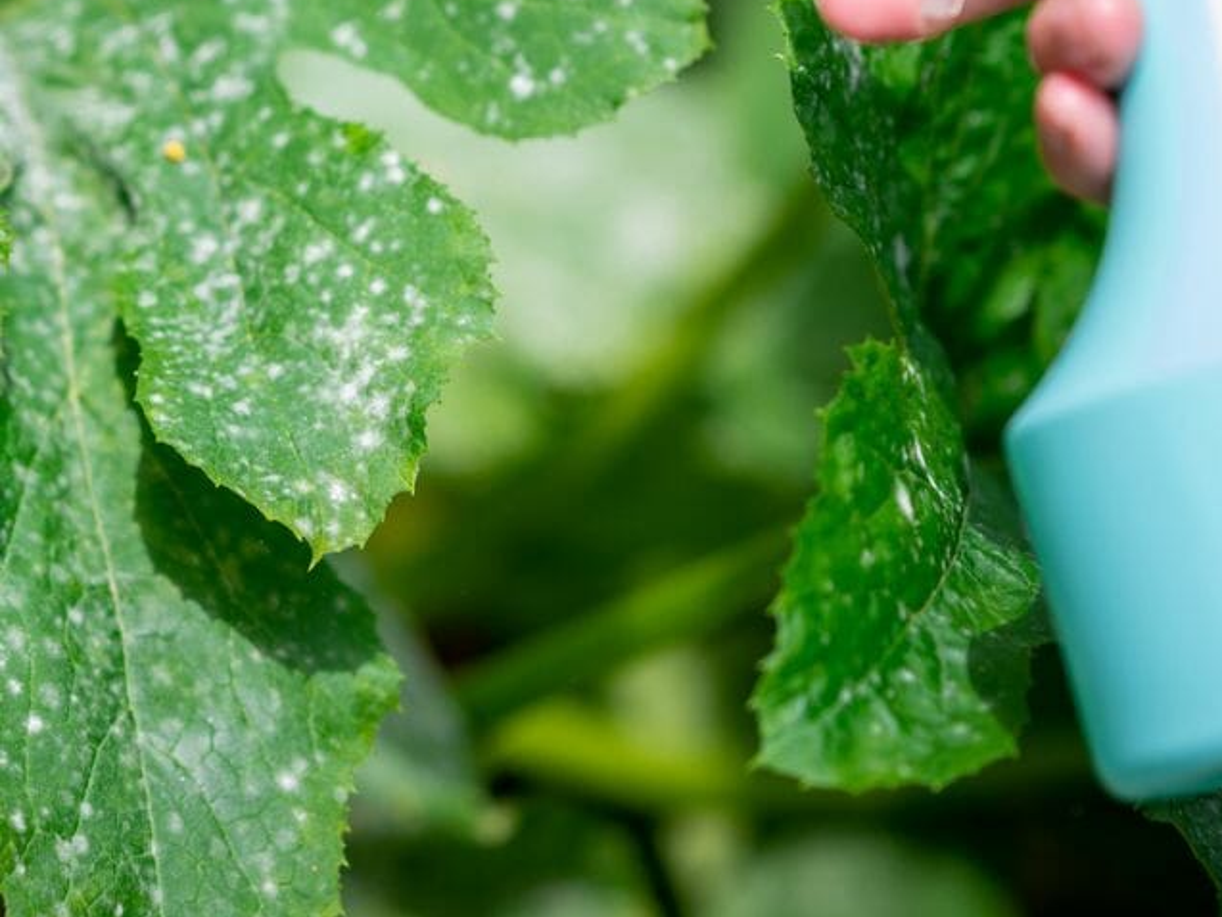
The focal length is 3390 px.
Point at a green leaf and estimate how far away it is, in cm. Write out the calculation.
Pixel: (908, 409)
Edge pixels: (893, 781), (948, 35)
Apparent size = √((948 − 893)² + (781 − 35)²) = 748 px
Actual size ≈ 13.0 cm
Depth = focal length × actual size ÷ apparent size = 3390 × 13.0 ÷ 748 = 58.9 cm
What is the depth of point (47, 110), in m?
0.639
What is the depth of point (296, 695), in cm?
61.1
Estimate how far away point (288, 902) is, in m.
0.601
